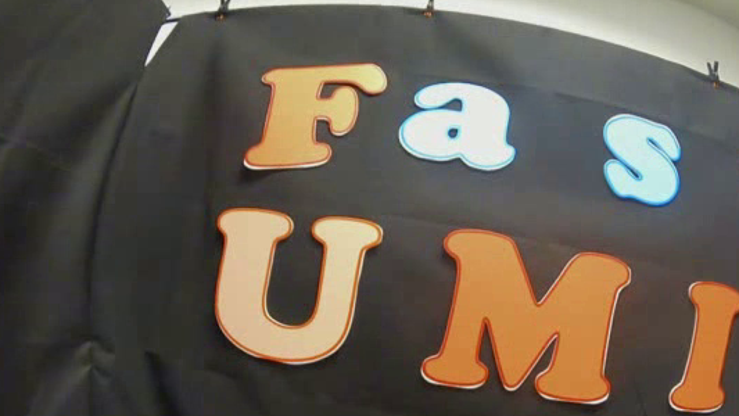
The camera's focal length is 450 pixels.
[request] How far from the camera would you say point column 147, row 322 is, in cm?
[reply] about 75.9 centimeters
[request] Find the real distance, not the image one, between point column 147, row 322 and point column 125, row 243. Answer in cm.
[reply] about 18.4 centimeters
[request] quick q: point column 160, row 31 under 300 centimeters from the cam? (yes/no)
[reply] yes
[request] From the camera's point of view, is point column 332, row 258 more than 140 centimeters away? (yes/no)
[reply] no
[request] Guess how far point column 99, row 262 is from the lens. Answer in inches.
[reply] about 29.0 inches
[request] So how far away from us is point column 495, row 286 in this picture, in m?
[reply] about 0.702 meters
